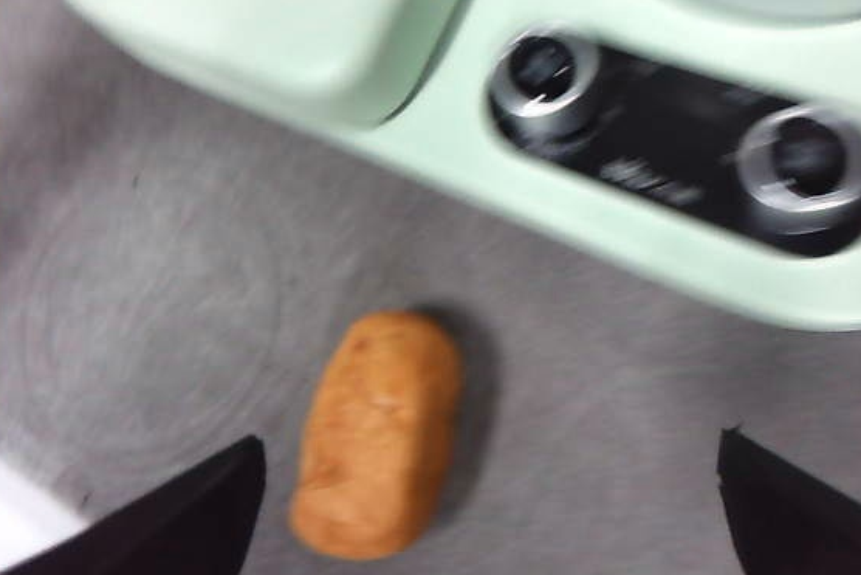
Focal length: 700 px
how long the potato is (cm)? Tell me briefly.
Answer:
around 9.1 centimeters
Give me the width of the potato, please. Measure in cm. Tell me briefly.
Answer:
Something like 5.5 centimeters.
